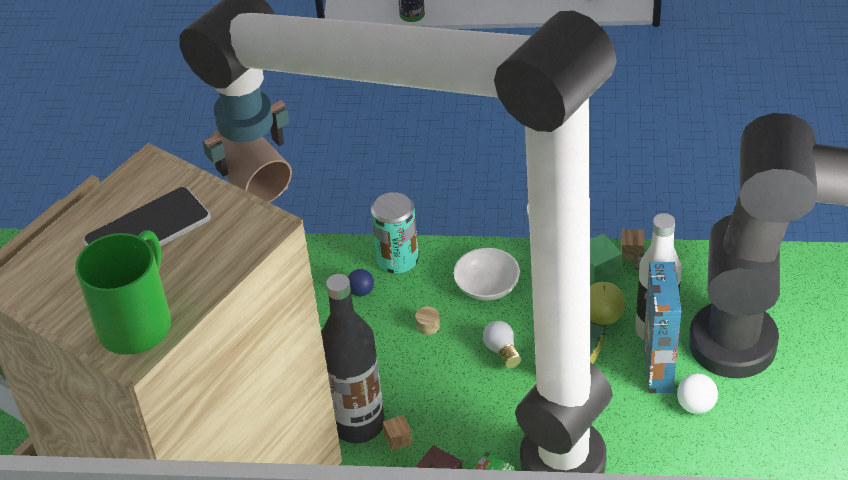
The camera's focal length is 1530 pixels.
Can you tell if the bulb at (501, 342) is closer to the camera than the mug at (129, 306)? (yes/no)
No.
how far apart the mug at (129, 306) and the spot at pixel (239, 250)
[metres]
0.19 meters.
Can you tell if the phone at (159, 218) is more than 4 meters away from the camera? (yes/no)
No.
